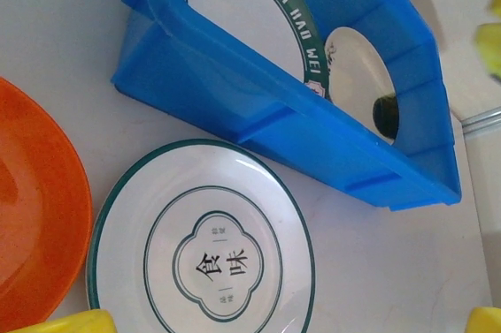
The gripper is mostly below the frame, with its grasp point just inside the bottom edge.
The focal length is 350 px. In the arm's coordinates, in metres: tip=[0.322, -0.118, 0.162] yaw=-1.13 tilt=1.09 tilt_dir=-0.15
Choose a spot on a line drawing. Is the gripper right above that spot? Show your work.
Line drawing: pixel (199, 268)
Going straight down, the gripper lands at: (98, 331)
Gap right in the picture ≈ 0.058 m
Gap up in the picture ≈ 0.041 m
Picture right, in the arm's axes = (cos(yaw), sin(yaw)) = (cos(-1.13), sin(-1.13)) = (0.427, -0.904)
Picture up, in the arm's axes = (-sin(yaw), cos(yaw)) = (0.904, 0.427)
Move = gap right × picture right + gap up × picture up = 0.058 × (0.427, -0.904) + 0.041 × (0.904, 0.427) = (0.062, -0.035) m
Goal = tip + move = (0.322, -0.118) + (0.062, -0.035) = (0.384, -0.153) m
Length of the move = √(0.062² + (-0.035)²) = 0.071 m
Lined up (within 0.02 m)? 0.071 ≥ 0.02, so no
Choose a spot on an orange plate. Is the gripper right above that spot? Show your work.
Orange plate: pixel (35, 223)
Going straight down, the gripper lands at: (98, 331)
Gap right in the picture ≈ -0.041 m
Gap up in the picture ≈ 0.051 m
Picture right, in the arm's axes = (cos(yaw), sin(yaw)) = (cos(-1.13), sin(-1.13)) = (0.427, -0.904)
Picture up, in the arm's axes = (-sin(yaw), cos(yaw)) = (0.904, 0.427)
Move = gap right × picture right + gap up × picture up = -0.041 × (0.427, -0.904) + 0.051 × (0.904, 0.427) = (0.029, 0.059) m
Goal = tip + move = (0.322, -0.118) + (0.029, 0.059) = (0.351, -0.059) m
Length of the move = √(0.029² + 0.059²) = 0.066 m
Lined up (within 0.02 m)? 0.066 ≥ 0.02, so no
